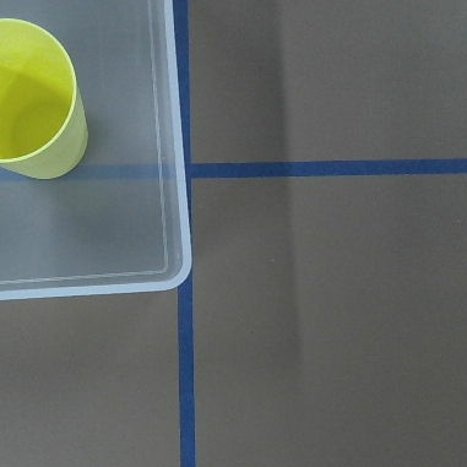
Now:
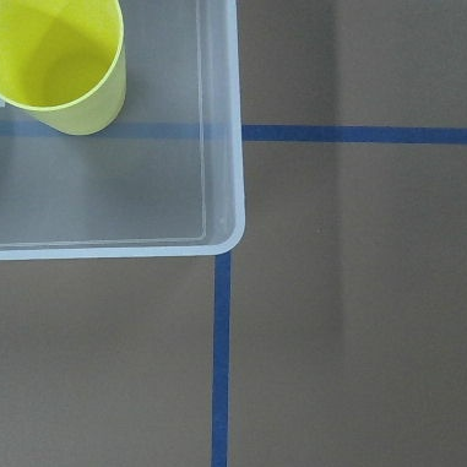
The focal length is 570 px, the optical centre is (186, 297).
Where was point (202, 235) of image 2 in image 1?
[165, 269]
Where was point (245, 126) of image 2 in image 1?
[200, 165]
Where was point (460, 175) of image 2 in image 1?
[403, 203]
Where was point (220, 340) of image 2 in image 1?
[185, 366]
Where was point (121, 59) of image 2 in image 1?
[79, 108]
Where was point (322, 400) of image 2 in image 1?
[284, 419]
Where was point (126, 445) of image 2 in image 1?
out of view
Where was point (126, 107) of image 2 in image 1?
[90, 151]
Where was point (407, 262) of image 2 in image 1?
[358, 287]
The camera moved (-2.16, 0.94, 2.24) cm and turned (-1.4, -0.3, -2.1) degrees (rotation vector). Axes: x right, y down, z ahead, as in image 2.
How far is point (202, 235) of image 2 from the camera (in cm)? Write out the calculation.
Match in image 1: (165, 269)
Lens distortion: small
Without the rotation = (165, 269) rotated by (1.4, 0.3, 2.1) degrees = (169, 254)
Parallax in x = 169 − 202 = -33 px
Pixels from centre = 169 − 186 = -17 px
Depth = (focal length × move right − pixels from centre × move ahead) ÷ parallax = (570 × (-2.16) − (-17) × 2.24) ÷ (-33) = (-1231.2 − (-38.08)) ÷ (-33) = -1193.12 ÷ (-33) = 36.2 cm
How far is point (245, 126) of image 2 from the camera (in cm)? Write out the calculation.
Match in image 1: (200, 165)
Lens distortion: small
Without the rotation = (200, 165) rotated by (1.4, 0.3, 2.1) degrees = (208, 151)
Parallax in x = 208 − 245 = -37 px
Pixels from centre = 208 − 186 = 22 px
Depth = (focal length × move right − pixels from centre × move ahead) ÷ parallax = (570 × (-2.16) − 22 × 2.24) ÷ (-37) = (-1231.2 − 49.28) ÷ (-37) = -1280.48 ÷ (-37) = 34.6 cm
